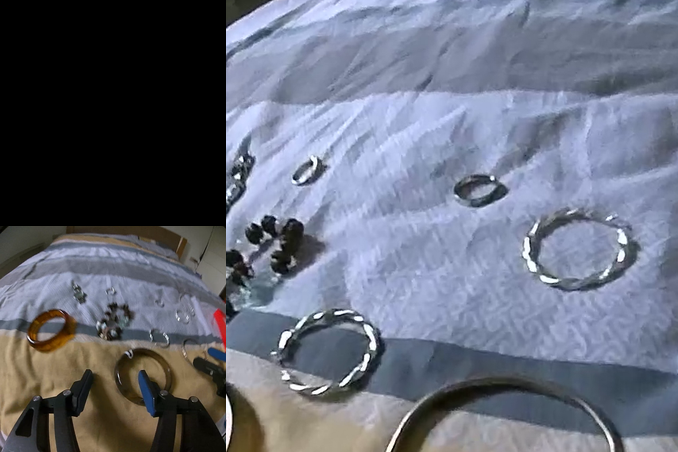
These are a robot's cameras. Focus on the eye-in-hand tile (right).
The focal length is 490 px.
- closest to lens, the surface at (354,371) or the surface at (634,22): surface at (354,371)
- range to the surface at (466,146) (centimeters): 25.2
- the surface at (326,147) camera depth (centimeters): 29.8
- the surface at (270,432) range from camera (centimeters): 15.0
- measured depth of the surface at (322,336) (centimeters): 17.9
- the surface at (528,249) depth estimate (centimeters): 18.5
